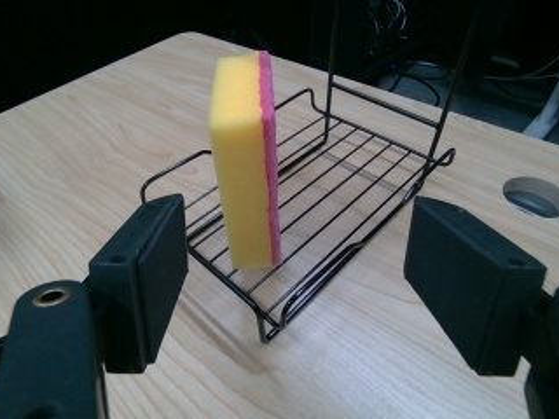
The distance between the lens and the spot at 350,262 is 28.2 cm.
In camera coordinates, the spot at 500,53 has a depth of 181.3 cm.
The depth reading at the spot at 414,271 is 10.2 cm.
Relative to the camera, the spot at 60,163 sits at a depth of 38.3 cm.
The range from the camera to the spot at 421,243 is 9.9 cm.
